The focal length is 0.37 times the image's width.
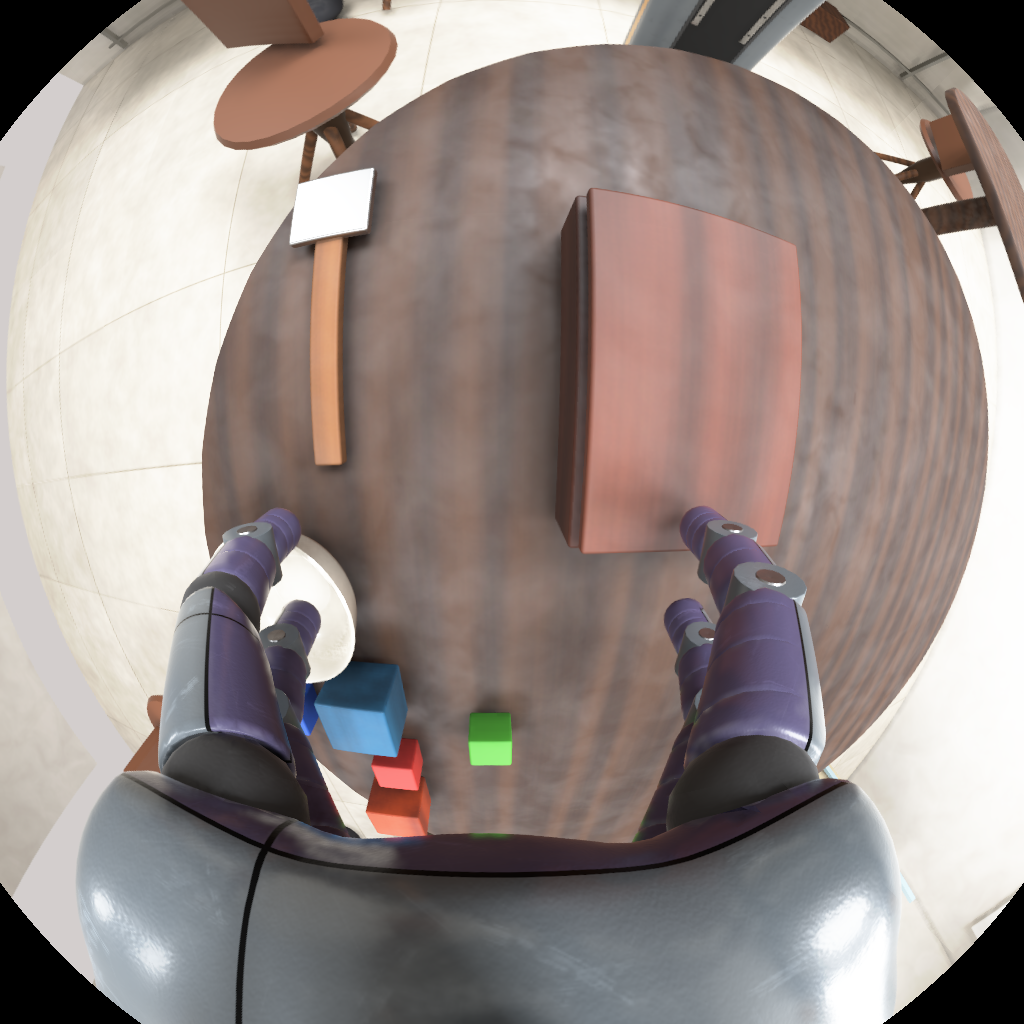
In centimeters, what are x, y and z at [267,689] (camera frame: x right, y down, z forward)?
(-4.3, 3.1, 5.2)

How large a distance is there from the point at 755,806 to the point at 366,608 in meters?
0.246

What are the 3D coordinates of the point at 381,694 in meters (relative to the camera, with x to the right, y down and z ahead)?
(-0.085, 0.119, 0.220)

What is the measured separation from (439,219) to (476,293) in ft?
0.173

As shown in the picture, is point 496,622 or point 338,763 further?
point 338,763

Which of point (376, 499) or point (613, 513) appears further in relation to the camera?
point (376, 499)

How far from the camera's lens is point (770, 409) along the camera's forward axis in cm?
14.8

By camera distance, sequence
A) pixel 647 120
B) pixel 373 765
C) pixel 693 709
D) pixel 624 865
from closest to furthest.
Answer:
pixel 624 865 → pixel 693 709 → pixel 647 120 → pixel 373 765

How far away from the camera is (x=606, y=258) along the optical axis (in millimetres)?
127

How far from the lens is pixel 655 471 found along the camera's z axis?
0.156 metres

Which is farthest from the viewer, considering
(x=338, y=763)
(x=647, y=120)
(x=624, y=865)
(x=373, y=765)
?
(x=338, y=763)

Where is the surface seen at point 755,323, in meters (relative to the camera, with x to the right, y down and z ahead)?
(0.112, -0.087, 0.136)

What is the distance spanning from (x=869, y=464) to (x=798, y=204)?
0.218 metres

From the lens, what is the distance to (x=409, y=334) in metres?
0.187

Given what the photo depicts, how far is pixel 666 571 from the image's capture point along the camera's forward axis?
0.238 m

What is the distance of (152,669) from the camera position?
1211 millimetres

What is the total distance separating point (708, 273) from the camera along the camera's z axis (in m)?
0.129

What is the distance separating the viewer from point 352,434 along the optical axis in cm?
20.2

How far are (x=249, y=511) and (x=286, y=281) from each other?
0.149 metres

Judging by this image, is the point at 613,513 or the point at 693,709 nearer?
the point at 693,709

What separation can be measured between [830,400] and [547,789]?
0.426 m

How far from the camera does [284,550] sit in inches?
4.84

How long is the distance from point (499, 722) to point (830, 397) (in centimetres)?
35.0
